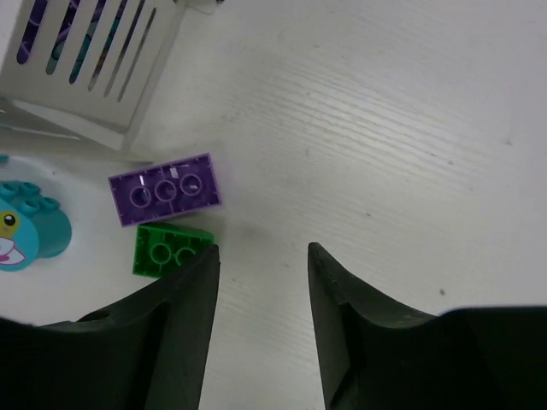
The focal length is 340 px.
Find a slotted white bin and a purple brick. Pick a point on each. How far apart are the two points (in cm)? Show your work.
Slotted white bin: pixel (74, 98), depth ~ 13.9 cm
Purple brick: pixel (156, 192), depth ~ 20.0 cm
Gap across the image ~ 3.9 cm
Depth gap = 20.0 - 13.9 = 6.1 cm
Distance = sqrt(gap across the image**2 + depth gap**2) = sqrt(3.9**2 + 6.1**2) = 7.2 cm
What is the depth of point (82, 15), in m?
0.123
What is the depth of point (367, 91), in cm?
20.9
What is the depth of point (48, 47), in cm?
11.4
